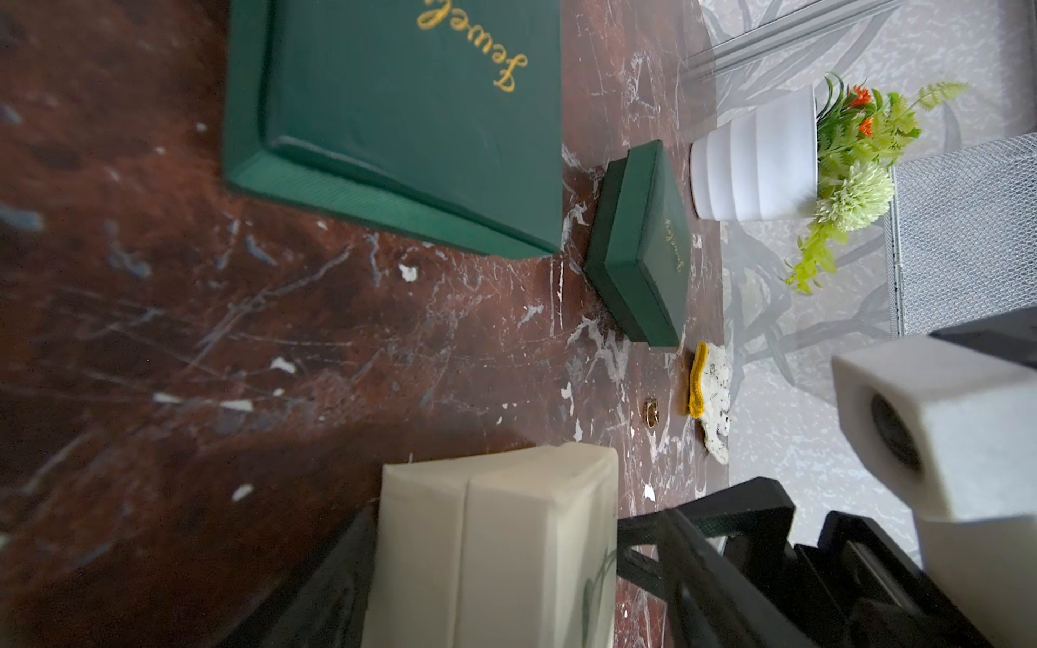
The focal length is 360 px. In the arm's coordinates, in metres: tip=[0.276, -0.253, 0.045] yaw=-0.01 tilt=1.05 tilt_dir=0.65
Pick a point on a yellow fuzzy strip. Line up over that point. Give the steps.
Yellow fuzzy strip: at (698, 382)
Going straight down, the gripper lands at: (516, 528)
Offset right in the picture ≈ 0.356 m
Offset up in the picture ≈ 0.017 m
Picture right, in the arm's axes = (cos(yaw), sin(yaw)) = (cos(-0.01), sin(-0.01)) = (1.000, -0.010)
Picture up, in the arm's axes = (-sin(yaw), cos(yaw)) = (0.010, 1.000)
Move = offset right * picture right + offset up * picture up = 0.356 * (1.000, -0.010) + 0.017 * (0.010, 1.000) = (0.356, 0.013) m
Target = tip + move = (0.276, -0.253) + (0.356, 0.013) = (0.632, -0.240) m
Distance to move = sqrt(0.356^2 + 0.013^2) = 0.356 m
Lined up to begin with (within 0.02 m)? 0.356 >= 0.02, so no
